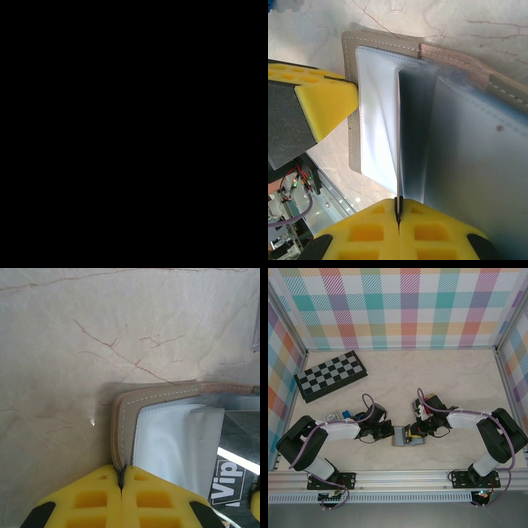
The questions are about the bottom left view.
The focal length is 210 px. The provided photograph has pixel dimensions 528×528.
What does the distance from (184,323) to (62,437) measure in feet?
0.24

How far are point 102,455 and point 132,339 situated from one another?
0.05m

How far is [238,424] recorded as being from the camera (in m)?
0.11

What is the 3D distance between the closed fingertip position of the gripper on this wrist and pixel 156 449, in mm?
21

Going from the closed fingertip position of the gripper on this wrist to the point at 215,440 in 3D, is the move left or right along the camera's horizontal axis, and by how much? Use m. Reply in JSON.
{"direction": "right", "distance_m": 0.048}

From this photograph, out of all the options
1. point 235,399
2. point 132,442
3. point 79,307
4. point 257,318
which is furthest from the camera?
point 257,318

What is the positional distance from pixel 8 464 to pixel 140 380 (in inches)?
2.27

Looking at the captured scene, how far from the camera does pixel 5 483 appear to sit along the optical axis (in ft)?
0.22

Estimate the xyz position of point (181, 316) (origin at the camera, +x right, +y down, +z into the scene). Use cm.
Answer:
(2.3, -3.6, 9.5)

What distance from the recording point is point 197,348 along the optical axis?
0.357ft

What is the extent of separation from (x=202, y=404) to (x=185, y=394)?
13mm

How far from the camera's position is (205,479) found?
0.12 metres

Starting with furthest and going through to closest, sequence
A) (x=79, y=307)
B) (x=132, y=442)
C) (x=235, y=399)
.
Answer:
(x=235, y=399)
(x=132, y=442)
(x=79, y=307)

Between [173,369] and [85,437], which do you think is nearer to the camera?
[85,437]

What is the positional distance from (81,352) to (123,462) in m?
0.05

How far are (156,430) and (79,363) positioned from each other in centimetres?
4.7

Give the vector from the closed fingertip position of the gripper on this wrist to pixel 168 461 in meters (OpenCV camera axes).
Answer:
(0.022, -0.004, 0.013)

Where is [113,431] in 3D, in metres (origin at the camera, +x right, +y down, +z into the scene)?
(-0.007, 0.014, 0.086)

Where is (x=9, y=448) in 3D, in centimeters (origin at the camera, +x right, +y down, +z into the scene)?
(-3.8, 1.6, 6.4)

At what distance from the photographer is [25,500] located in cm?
7.2

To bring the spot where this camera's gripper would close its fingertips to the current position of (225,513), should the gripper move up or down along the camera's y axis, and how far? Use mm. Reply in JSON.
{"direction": "down", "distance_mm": 32}

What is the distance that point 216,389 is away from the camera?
11.8 centimetres

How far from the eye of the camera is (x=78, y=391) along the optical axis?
0.07 m

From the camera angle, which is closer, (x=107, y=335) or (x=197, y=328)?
(x=107, y=335)

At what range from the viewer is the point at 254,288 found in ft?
0.41

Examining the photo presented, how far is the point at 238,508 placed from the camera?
0.12 m

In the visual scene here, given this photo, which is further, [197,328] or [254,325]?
[254,325]
